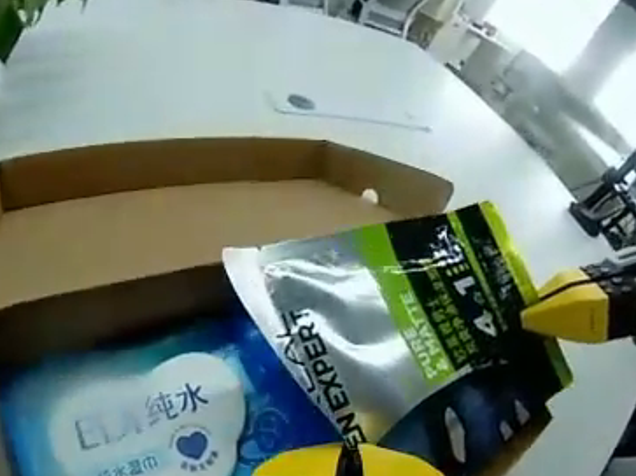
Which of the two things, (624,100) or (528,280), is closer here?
(528,280)

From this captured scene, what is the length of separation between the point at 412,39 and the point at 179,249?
3736mm

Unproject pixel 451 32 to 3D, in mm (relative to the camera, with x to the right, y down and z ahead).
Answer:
(1334, -2220, 3288)

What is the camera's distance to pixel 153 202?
0.25m

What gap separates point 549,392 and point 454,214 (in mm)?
114

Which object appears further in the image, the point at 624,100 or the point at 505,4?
the point at 505,4

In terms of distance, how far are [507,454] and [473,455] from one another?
0.03 metres

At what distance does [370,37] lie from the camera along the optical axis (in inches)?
36.89

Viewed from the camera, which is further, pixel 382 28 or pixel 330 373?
pixel 382 28

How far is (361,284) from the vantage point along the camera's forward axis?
145 mm

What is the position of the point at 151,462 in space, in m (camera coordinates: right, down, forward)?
(-0.082, 0.103, 0.139)

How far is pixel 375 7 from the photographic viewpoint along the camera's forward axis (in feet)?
8.43

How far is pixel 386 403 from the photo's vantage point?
0.405ft

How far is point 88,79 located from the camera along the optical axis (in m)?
0.38

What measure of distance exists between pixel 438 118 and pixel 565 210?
1.111ft

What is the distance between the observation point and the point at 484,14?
3.99m

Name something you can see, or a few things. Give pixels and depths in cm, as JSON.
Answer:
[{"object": "brown cardboard shoe box", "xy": [88, 214], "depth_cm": 21.7}]

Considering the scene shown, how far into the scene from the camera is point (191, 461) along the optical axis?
0.15 meters
